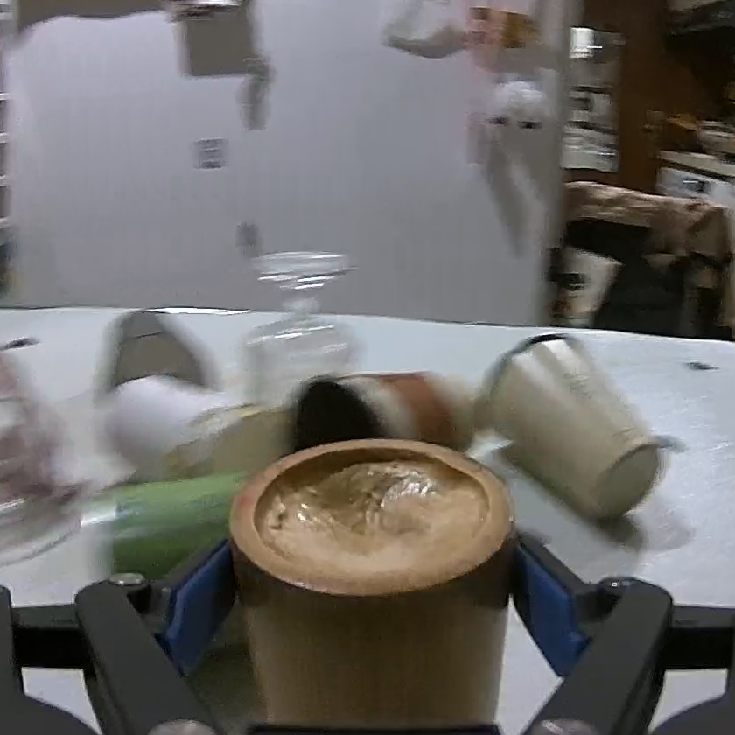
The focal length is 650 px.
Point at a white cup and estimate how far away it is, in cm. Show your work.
Position in the image: (562, 411)
Edges: (508, 352), (631, 508)
Apparent span = √((631 - 508)² + (508 - 352)²) = 199 px
Real span ≈ 11.9 cm
Depth = focal length × real span / apparent span = 650 × 11.9 / 199 = 38.9 cm
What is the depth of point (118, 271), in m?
1.248
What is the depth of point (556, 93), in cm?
108.4
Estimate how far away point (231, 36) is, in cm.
106.1
